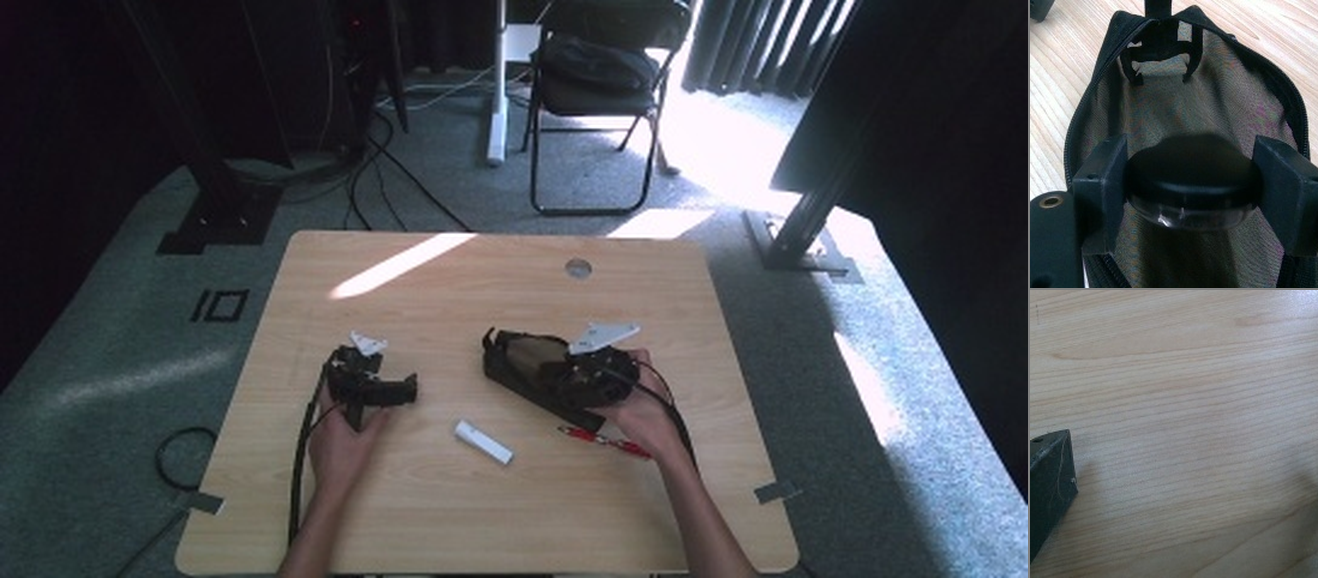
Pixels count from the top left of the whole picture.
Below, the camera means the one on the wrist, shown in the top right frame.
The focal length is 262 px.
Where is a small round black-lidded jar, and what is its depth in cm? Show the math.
Position in the image: (1192, 177)
Endpoints: (1128, 182), (1256, 182)
Size in the image = 1256 − 1128 = 128 px
True size ≈ 4.5 cm
Depth = focal length × true size ÷ size in the image = 262 × 4.5 ÷ 128 = 9.2 cm
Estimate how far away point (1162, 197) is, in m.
0.09
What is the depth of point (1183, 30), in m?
0.18
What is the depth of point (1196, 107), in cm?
20.2
